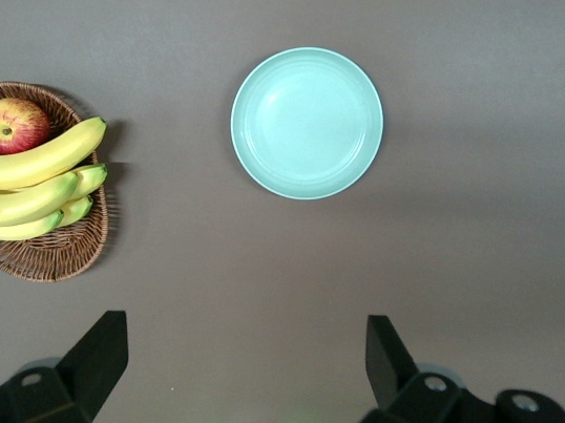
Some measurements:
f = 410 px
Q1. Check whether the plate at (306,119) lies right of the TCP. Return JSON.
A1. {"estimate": true}

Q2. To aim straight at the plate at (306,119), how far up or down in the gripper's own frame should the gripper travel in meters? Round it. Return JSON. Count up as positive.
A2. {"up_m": 0.12}

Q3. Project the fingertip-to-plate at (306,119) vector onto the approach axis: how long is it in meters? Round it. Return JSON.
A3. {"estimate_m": 0.40}

